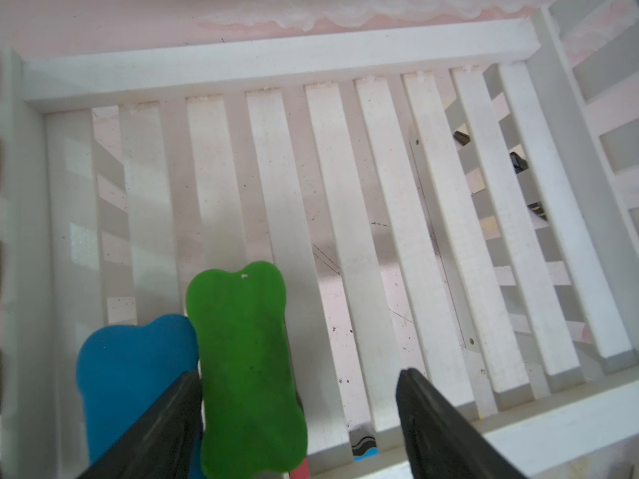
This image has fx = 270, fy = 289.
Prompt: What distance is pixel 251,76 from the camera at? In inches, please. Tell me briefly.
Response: From the lens, pixel 251,76 is about 5.1 inches away.

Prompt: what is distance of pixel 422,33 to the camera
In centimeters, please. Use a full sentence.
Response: In this image, the depth of pixel 422,33 is roughly 15.2 centimeters.

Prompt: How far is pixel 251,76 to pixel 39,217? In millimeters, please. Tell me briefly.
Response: Between pixel 251,76 and pixel 39,217, the distance is 111 millimeters.

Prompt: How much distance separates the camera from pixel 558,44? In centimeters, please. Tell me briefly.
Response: Measured from the camera, pixel 558,44 is 16.1 centimeters away.

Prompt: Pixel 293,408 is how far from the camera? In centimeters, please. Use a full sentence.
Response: In this image, the depth of pixel 293,408 is roughly 9.8 centimeters.

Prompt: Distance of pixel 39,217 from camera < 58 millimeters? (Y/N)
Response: N

